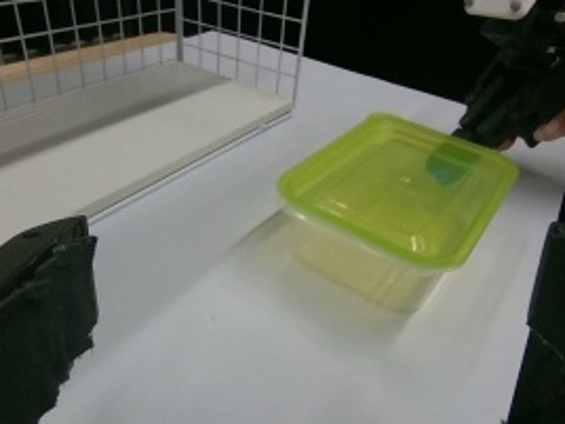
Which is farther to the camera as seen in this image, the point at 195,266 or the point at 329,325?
the point at 195,266

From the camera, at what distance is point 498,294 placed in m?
0.282

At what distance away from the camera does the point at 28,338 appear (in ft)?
0.226

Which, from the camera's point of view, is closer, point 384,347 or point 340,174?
point 384,347

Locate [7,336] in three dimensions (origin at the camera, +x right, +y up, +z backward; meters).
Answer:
(-0.040, -0.018, -0.064)

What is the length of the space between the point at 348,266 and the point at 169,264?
4.32 inches

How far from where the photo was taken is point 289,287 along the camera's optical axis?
265 mm

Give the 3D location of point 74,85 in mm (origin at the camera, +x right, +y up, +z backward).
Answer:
(-198, 120, -430)

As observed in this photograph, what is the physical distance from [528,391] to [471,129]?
0.642 ft

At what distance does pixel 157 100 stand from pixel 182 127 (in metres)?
0.062

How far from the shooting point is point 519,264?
0.309 metres

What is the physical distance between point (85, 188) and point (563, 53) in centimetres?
32.9

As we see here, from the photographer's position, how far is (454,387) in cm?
22.2

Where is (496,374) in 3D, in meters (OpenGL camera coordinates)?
(0.108, -0.082, -0.231)

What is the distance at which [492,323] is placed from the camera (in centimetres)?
26.1

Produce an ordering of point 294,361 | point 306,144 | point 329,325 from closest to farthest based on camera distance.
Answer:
1. point 294,361
2. point 329,325
3. point 306,144

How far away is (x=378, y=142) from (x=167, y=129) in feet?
0.561

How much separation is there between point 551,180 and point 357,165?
215 mm

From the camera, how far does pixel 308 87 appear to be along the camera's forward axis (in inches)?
21.27

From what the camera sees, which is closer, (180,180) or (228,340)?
(228,340)

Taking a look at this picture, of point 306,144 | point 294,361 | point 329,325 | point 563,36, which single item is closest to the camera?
point 294,361

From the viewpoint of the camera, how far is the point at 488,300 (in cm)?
27.6

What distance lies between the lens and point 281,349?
0.748 ft
